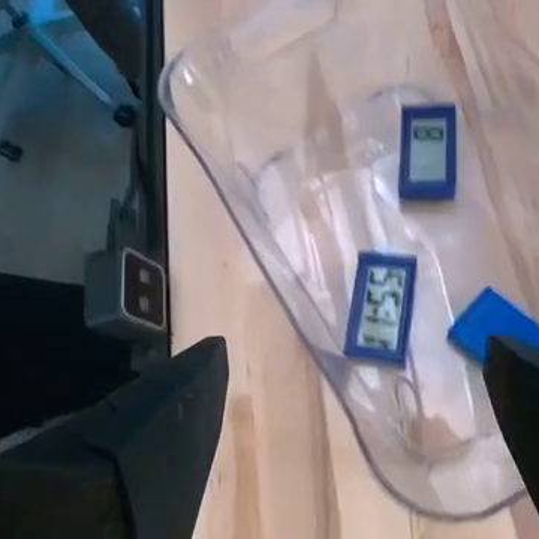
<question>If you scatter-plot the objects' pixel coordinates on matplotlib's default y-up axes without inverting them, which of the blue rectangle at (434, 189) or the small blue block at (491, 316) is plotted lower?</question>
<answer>the blue rectangle</answer>
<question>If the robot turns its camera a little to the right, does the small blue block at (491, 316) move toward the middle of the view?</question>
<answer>yes</answer>
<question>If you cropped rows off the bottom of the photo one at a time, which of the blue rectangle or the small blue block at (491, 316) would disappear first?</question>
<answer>the small blue block</answer>
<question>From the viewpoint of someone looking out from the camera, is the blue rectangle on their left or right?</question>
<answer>right</answer>
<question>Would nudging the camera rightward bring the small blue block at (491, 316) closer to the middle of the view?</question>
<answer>yes</answer>
